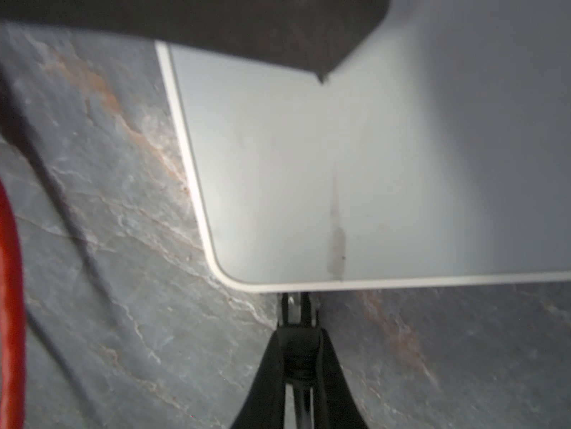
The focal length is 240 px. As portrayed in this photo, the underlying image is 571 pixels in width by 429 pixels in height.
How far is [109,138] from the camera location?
3.28 inches

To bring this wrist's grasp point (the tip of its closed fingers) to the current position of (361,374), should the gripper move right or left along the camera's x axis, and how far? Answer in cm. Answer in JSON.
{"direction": "right", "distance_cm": 2.9}

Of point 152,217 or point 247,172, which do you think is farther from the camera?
point 152,217

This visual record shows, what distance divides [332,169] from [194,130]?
4.3 centimetres

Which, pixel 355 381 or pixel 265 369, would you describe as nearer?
pixel 265 369

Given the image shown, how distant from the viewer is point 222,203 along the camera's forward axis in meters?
0.074

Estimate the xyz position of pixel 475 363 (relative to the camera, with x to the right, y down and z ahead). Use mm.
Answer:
(74, 54, 92)

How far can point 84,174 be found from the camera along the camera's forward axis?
0.089 m

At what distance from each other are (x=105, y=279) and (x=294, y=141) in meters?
0.096

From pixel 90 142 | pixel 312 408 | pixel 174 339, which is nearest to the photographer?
pixel 312 408

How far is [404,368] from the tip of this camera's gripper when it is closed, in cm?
4.7

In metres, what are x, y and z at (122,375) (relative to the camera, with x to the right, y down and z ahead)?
(-0.078, 0.072, 0.122)

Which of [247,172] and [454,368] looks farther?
[454,368]

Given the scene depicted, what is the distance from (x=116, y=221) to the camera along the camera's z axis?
94 millimetres

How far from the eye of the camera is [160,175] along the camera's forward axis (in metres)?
0.085

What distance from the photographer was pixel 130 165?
0.280 feet

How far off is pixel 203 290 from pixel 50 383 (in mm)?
106

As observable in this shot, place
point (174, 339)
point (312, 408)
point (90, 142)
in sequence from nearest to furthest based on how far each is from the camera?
point (312, 408) → point (90, 142) → point (174, 339)

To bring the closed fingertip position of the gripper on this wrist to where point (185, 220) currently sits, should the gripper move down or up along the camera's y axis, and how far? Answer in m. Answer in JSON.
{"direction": "up", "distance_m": 0.045}

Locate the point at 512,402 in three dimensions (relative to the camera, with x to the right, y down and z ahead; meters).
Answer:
(0.093, 0.072, 0.096)

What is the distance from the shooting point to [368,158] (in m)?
0.065

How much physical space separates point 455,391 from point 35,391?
8.06 inches

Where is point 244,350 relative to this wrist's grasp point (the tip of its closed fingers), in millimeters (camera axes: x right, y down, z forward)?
(-21, 7, 10)

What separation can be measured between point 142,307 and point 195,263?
0.034m

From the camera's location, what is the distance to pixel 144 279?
101 mm

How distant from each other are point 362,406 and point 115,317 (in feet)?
0.377

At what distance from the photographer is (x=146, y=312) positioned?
4.20 inches
